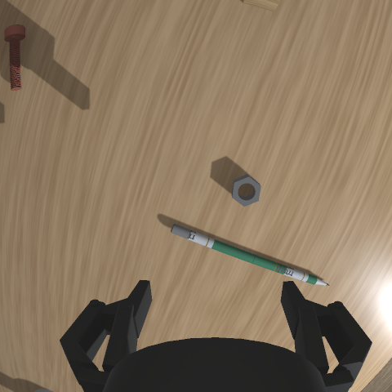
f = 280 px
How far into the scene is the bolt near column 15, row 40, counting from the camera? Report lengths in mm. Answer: 169 millimetres.
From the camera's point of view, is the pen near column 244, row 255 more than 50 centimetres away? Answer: No.
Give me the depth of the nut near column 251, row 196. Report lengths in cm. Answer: 20 centimetres.
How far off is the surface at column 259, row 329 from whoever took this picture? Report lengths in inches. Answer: 9 inches.
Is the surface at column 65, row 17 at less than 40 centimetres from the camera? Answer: Yes.
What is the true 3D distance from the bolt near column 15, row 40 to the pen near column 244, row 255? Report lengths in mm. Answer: 258 millimetres.
